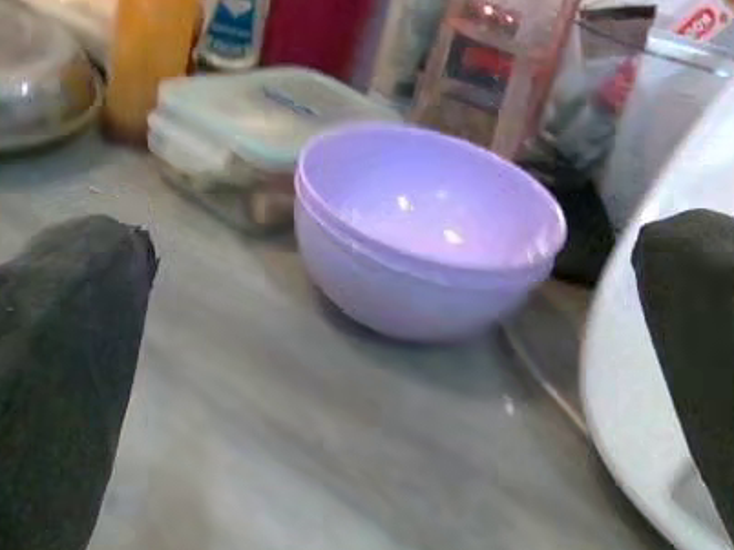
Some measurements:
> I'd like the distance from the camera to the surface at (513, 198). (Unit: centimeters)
41
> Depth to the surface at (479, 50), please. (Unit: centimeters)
44
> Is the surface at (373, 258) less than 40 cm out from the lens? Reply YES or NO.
YES.
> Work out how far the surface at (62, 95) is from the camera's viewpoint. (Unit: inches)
17
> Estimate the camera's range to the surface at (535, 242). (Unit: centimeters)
38
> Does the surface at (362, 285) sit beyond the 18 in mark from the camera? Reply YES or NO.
NO.
